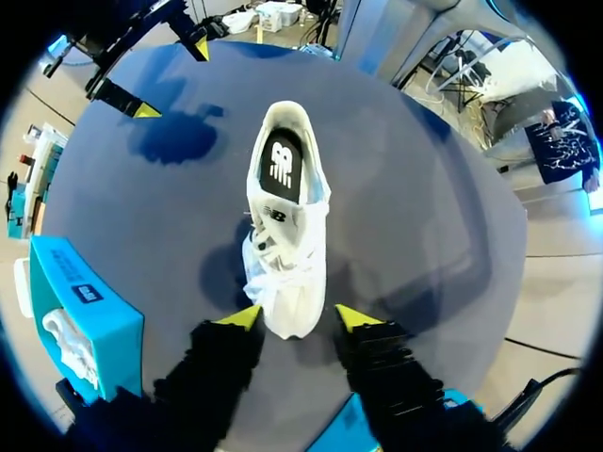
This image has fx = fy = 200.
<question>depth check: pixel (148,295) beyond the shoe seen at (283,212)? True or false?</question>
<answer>true</answer>
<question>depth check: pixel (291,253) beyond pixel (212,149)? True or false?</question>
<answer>false</answer>
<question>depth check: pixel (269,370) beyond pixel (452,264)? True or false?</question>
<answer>false</answer>
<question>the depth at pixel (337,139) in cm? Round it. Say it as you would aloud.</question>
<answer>thirty-one centimetres</answer>
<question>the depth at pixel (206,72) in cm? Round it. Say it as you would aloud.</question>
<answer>thirty centimetres</answer>
